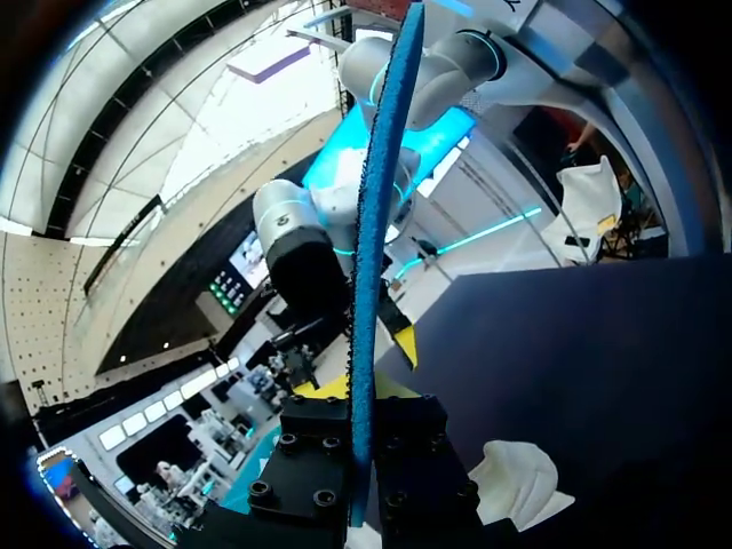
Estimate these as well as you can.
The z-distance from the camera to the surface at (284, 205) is 32 cm.
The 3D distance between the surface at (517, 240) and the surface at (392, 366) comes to 271 cm.
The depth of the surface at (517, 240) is 260 cm.
